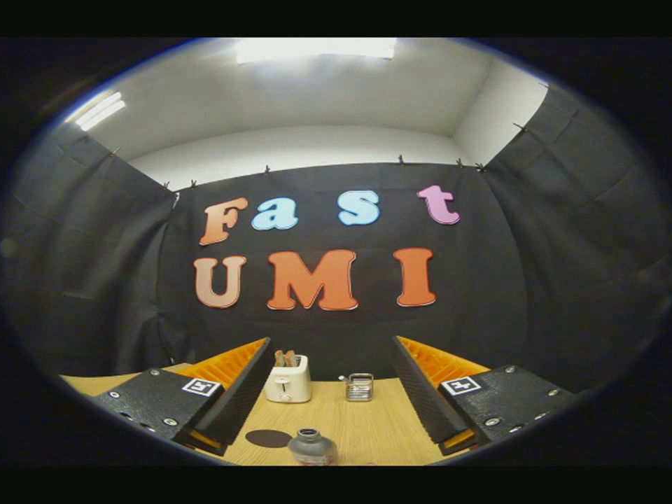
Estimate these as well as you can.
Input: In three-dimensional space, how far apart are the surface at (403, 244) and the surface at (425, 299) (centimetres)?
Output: 29.2
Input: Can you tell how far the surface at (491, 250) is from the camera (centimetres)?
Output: 95.8
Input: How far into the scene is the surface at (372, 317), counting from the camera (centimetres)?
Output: 89.8
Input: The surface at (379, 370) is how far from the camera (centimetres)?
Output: 82.0
